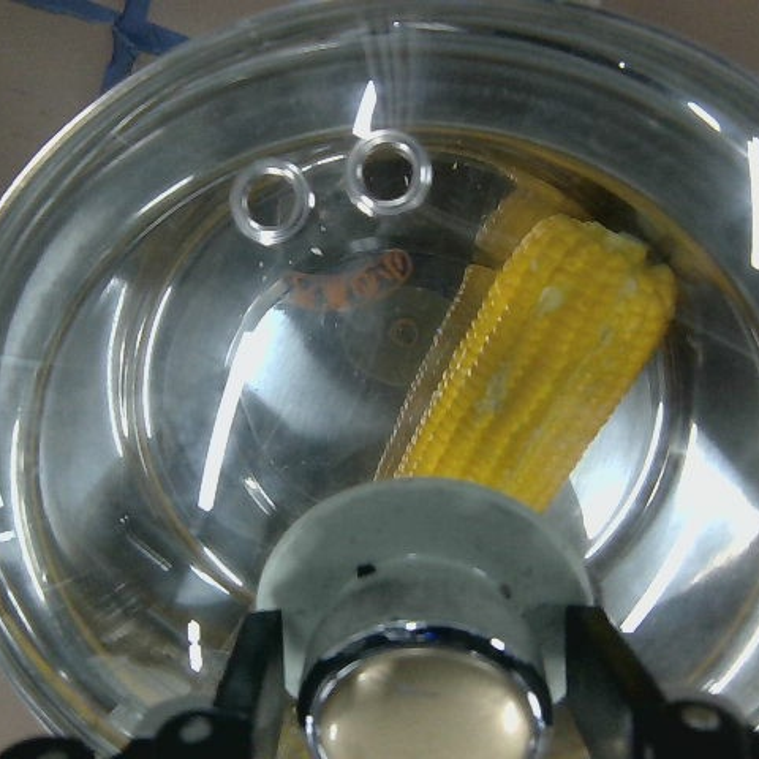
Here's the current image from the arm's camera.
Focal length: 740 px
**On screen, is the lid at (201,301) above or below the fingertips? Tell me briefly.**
In the picture, the lid at (201,301) is above the fingertips.

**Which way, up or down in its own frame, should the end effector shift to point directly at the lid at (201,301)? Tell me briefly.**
It's up.

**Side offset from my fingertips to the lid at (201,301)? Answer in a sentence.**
Measured sideways from the fingers, the position of the lid at (201,301) is 0.07 m to the left.

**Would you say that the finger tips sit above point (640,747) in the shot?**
Yes.

